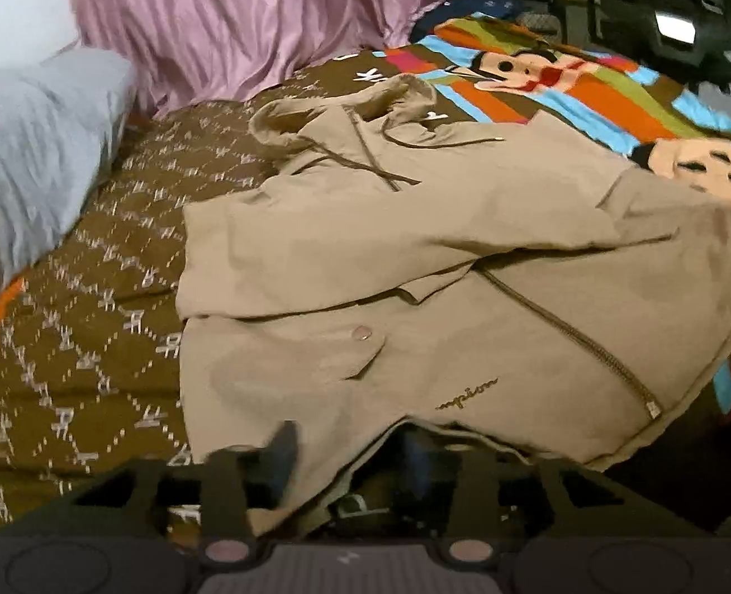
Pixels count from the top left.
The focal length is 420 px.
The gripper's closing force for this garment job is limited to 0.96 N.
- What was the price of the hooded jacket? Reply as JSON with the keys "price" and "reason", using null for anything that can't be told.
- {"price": null, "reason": "The photo does not show what the jacket cost."}
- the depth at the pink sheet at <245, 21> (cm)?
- 94.6cm
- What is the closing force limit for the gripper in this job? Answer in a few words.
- 0.96 N
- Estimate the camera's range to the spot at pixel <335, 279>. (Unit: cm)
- 34.8cm
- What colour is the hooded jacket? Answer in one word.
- Tan
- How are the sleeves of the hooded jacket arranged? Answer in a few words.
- Folded across the front
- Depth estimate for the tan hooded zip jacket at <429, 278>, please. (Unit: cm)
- 33.5cm
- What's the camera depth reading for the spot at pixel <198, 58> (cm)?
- 105.9cm
